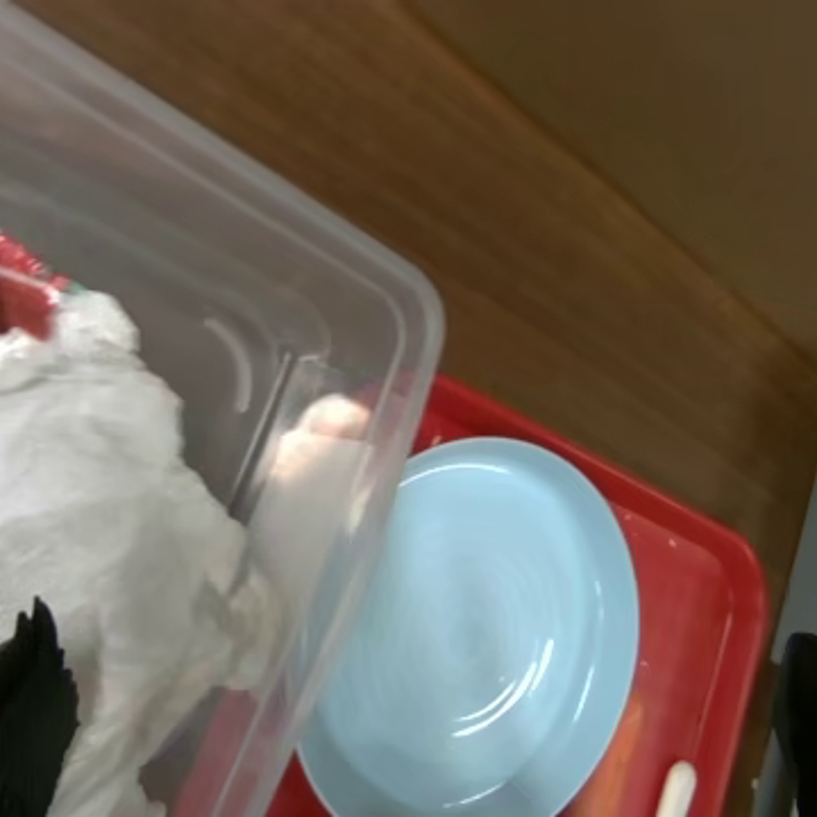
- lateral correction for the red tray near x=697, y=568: Right.
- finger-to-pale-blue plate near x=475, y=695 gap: 10.5 in.
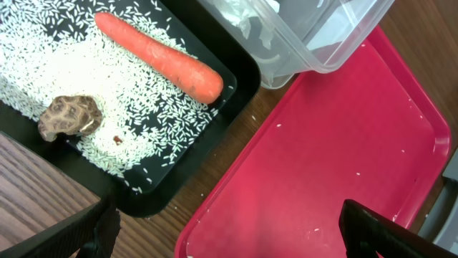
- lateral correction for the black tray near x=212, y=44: Left.
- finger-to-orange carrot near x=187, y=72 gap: 6.1 in.
